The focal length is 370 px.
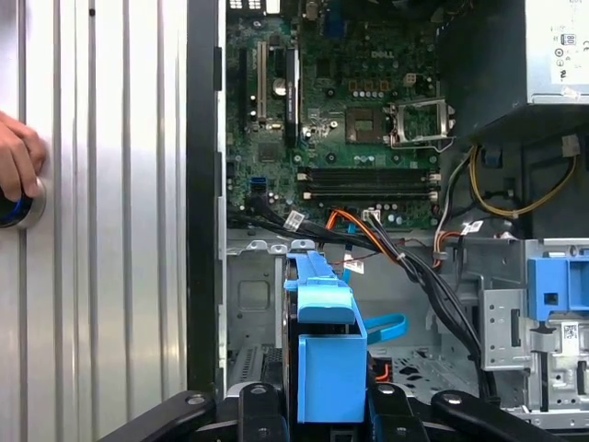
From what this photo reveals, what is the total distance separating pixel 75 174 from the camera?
42.2cm

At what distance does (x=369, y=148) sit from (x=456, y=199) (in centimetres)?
12.0

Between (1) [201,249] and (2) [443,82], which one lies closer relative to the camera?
(1) [201,249]

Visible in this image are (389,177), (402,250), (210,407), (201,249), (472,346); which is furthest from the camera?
(389,177)

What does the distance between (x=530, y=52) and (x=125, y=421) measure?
21.22 inches

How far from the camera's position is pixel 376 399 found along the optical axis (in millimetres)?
104

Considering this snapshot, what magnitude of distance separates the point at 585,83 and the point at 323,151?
236 mm

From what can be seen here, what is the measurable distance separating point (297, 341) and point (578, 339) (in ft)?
0.892

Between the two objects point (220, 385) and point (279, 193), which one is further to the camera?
point (279, 193)

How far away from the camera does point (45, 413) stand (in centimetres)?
41.1

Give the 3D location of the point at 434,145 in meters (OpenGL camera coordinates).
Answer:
(0.161, 0.089, -0.410)

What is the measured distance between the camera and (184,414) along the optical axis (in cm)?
9.8

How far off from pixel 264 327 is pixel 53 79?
0.381 m

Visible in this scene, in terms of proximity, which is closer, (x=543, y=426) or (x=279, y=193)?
(x=543, y=426)

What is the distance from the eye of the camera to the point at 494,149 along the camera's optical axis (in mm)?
425

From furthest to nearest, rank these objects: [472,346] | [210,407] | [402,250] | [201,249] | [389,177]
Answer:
[389,177], [402,250], [472,346], [201,249], [210,407]

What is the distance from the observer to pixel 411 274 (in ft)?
1.176

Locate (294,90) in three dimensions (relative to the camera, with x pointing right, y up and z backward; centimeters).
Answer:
(0.3, 12.7, -34.4)

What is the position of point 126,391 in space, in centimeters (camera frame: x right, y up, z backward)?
(-19.1, -19.2, -41.7)

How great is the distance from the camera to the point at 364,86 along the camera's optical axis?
41.5 centimetres

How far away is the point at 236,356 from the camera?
15.92 inches

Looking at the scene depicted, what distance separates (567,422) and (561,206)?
0.201m

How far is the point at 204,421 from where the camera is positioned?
0.100 m
